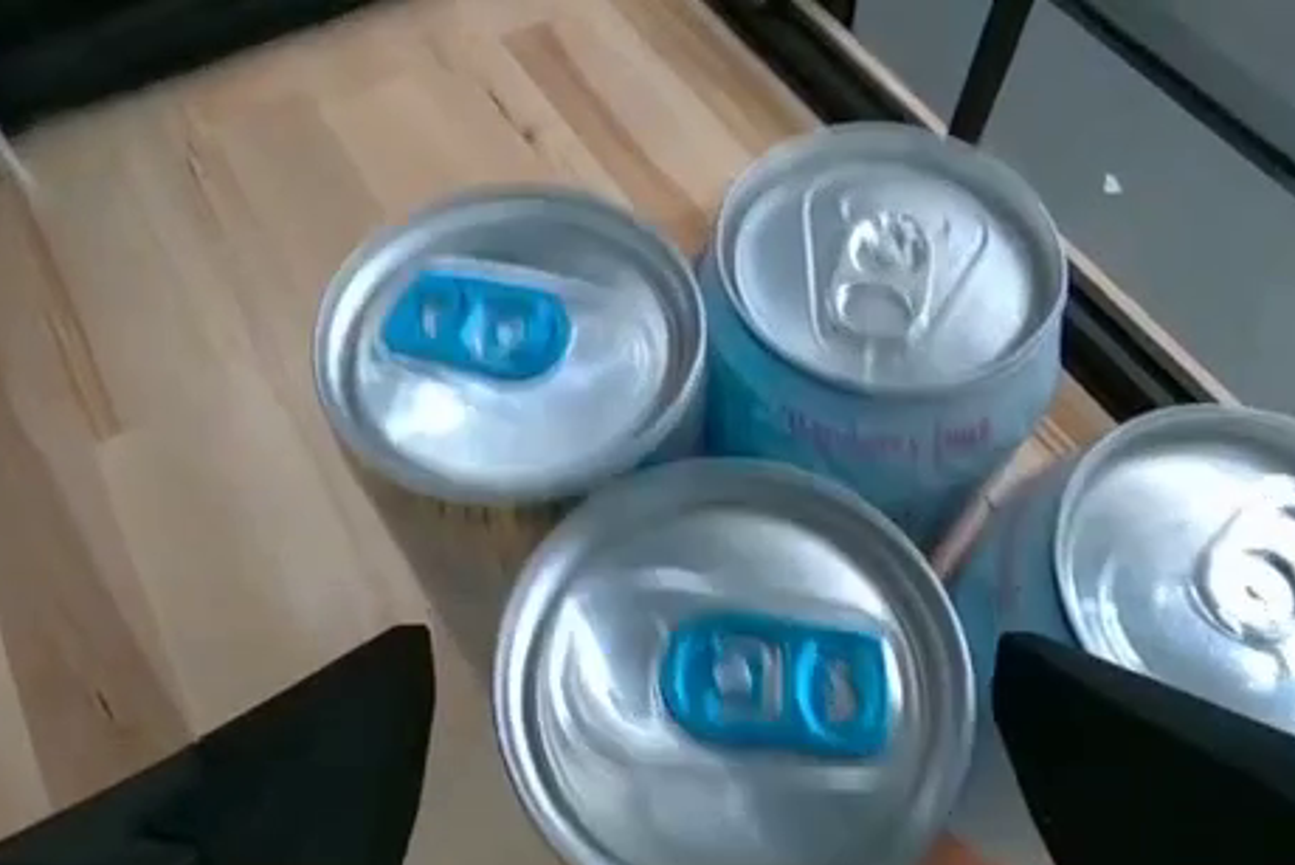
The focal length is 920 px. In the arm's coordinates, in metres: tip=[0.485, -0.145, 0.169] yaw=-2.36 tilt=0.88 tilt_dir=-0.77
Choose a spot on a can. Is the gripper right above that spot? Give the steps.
Can: at (736, 691)
Going straight down, the gripper lands at: (740, 662)
Gap right in the picture ≈ -0.002 m
Gap up in the picture ≈ -0.006 m
Picture right, in the arm's axes = (cos(yaw), sin(yaw)) = (cos(-2.36), sin(-2.36)) = (-0.710, -0.704)
Picture up, in the arm's axes = (-sin(yaw), cos(yaw)) = (0.704, -0.710)
Move = gap right × picture right + gap up × picture up = -0.002 × (-0.710, -0.704) + (-0.006) × (0.704, -0.710) = (-0.003, 0.006) m
Target = tip + move = (0.485, -0.145) + (-0.003, 0.006) = (0.482, -0.139) m
Length of the move = √((-0.003)² + 0.006²) = 0.007 m
Lined up (within 0.02 m)? 0.007 < 0.02, so yes
